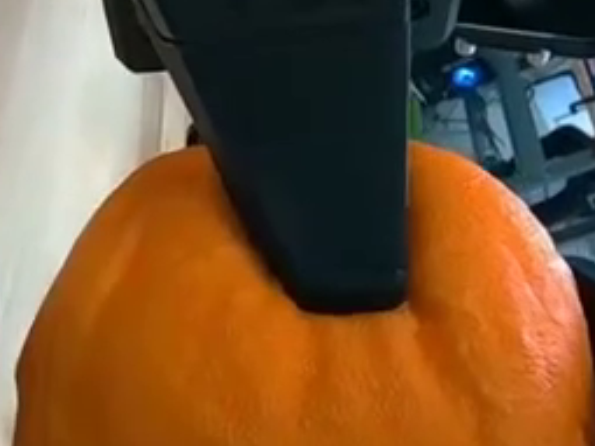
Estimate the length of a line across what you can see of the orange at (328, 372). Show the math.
Physical size ≈ 6.2 cm
Opposite edges: (19, 372), (591, 372)
Apparent size = 591 - 19 = 572 px
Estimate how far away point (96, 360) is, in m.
0.079
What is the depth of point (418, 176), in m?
0.087
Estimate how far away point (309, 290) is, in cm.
7.7
